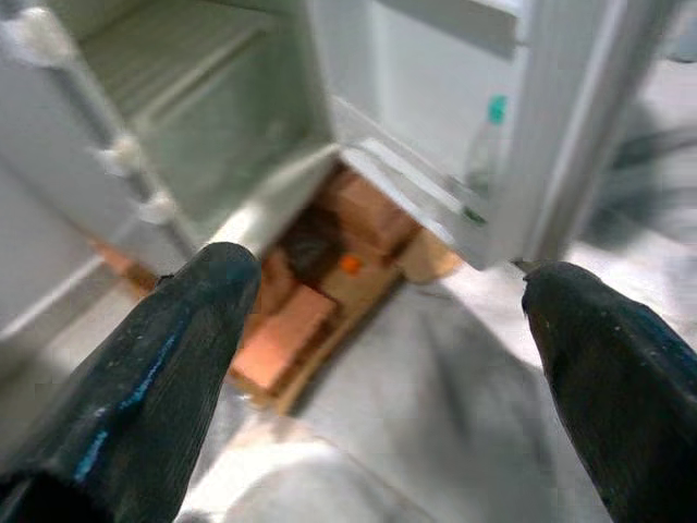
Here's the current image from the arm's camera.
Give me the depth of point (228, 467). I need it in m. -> 0.767 m or so.
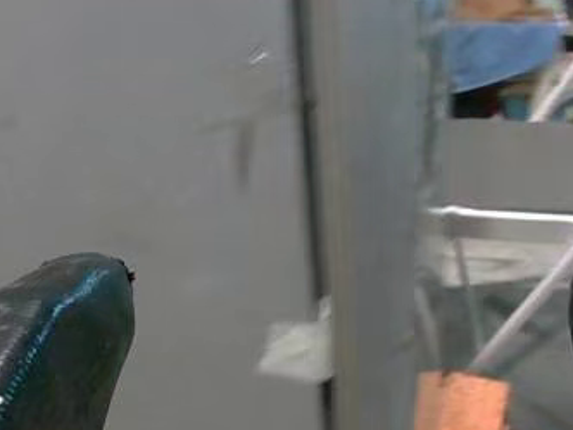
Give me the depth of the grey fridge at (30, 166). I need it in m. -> 0.332 m or so.
